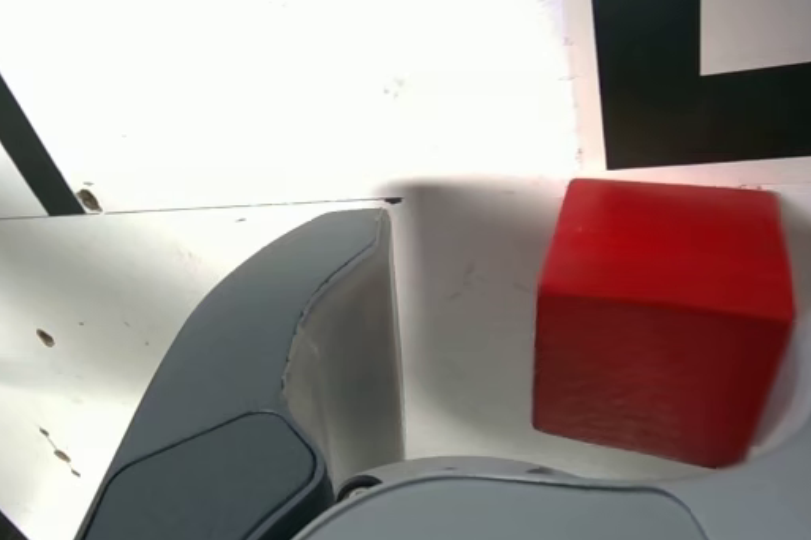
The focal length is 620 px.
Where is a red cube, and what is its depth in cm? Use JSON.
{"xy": [666, 311], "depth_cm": 9.9}
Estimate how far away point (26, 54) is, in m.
0.177
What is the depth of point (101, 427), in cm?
31.3
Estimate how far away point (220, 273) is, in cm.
20.3
